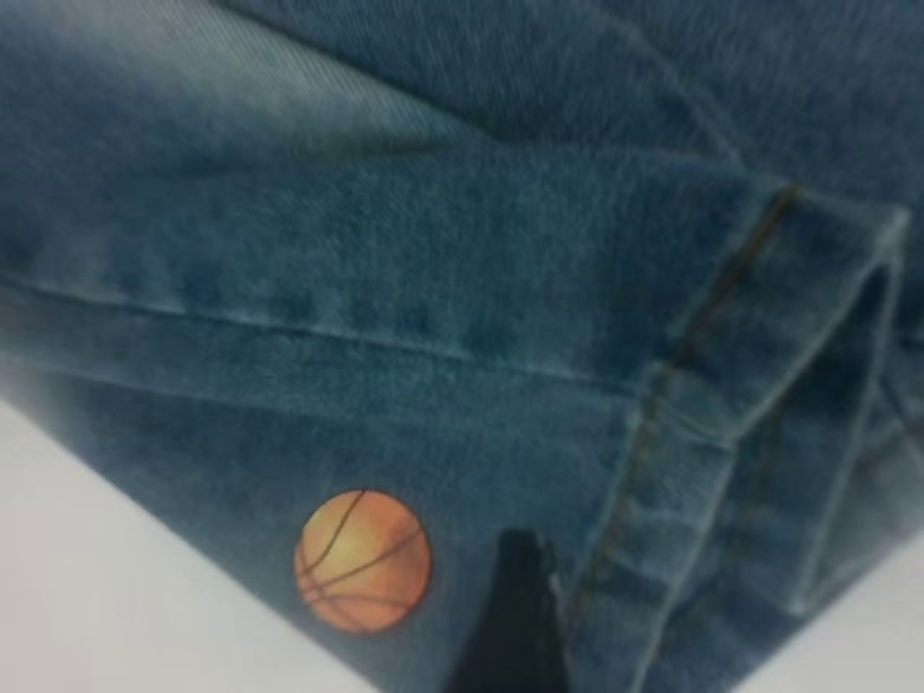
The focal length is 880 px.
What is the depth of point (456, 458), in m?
0.209
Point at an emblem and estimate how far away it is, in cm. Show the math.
Position in the image: (363, 559)
Edges: (313, 610), (412, 511)
Apparent size = sqrt((412 - 313)**2 + (610 - 511)**2) = 140 px
Physical size ~ 3.6 cm
Depth = focal length * physical size / apparent size = 880 * 3.6 / 140 = 22.6 cm
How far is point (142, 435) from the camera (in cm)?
21.8
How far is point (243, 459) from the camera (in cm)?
21.7
